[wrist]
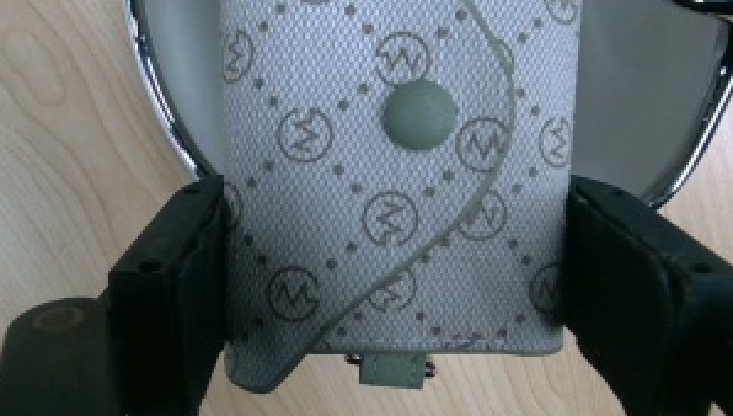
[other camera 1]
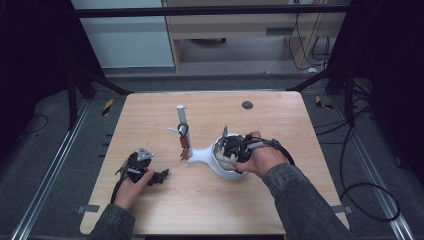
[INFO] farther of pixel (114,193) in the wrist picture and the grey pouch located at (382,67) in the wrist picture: pixel (114,193) in the wrist picture
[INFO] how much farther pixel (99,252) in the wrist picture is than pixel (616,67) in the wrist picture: 2.2 inches
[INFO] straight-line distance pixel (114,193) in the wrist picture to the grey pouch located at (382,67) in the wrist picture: 5.3 inches
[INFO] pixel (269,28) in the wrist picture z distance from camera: 3.0 inches
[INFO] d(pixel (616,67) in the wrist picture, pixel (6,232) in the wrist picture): 7.4 inches
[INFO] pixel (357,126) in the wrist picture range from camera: 3.1 inches
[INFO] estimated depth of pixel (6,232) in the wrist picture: 6.7 inches
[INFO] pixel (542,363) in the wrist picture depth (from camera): 10.4 inches
